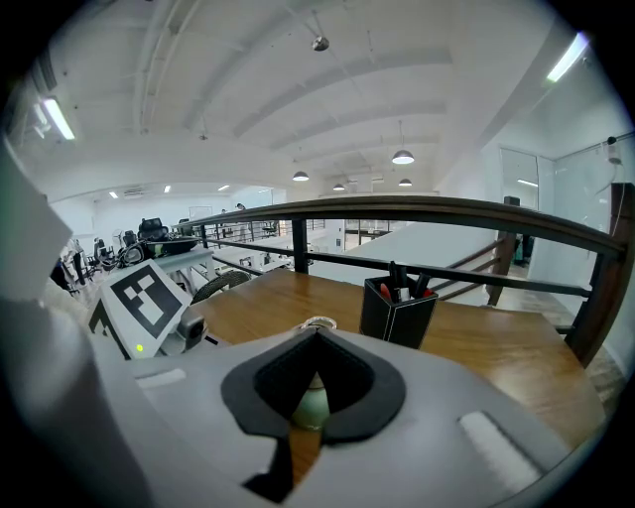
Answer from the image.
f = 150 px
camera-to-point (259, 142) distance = 14ft
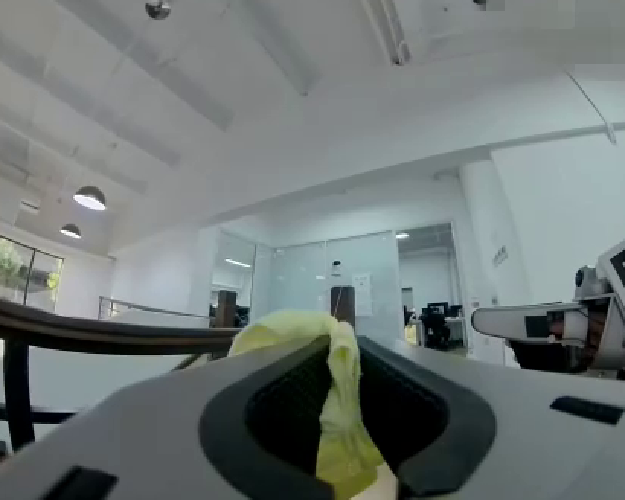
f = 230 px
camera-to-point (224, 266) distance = 14ft
